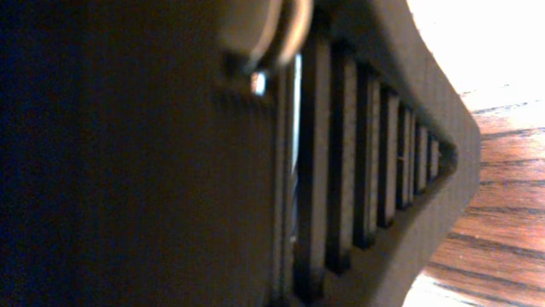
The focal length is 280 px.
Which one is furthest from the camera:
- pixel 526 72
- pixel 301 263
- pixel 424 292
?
pixel 424 292

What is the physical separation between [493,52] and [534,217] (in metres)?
0.049

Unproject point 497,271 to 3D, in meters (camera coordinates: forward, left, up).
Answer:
(0.084, -0.070, -0.036)

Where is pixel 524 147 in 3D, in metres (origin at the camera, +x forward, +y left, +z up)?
(0.078, -0.072, 0.001)

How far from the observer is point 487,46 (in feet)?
0.264

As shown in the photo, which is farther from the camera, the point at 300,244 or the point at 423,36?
the point at 423,36

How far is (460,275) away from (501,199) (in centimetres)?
2.9

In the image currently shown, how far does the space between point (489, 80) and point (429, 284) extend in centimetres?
6.9

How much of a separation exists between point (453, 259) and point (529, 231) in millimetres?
22

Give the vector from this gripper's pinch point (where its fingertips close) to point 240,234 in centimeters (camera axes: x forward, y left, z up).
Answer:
(-6.6, 0.3, 2.6)

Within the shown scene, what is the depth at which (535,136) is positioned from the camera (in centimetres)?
7.6

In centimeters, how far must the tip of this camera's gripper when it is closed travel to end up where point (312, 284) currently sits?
6.4

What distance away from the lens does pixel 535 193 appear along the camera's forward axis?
0.254 feet

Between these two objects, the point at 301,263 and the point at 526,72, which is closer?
the point at 301,263

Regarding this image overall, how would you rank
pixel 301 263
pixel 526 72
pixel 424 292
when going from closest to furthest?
pixel 301 263
pixel 526 72
pixel 424 292

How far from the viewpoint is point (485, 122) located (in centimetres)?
8.2

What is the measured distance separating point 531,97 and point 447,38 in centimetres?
2.8

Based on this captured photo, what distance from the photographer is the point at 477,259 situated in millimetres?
87

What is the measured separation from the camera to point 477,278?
3.43 inches

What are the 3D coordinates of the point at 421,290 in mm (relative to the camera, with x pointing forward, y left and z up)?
(97, -54, -49)

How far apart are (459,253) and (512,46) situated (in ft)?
0.211

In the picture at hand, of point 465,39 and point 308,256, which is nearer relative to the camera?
point 308,256

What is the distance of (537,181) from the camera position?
0.077 m

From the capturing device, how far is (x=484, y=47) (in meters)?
0.081

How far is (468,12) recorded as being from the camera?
3.24 inches
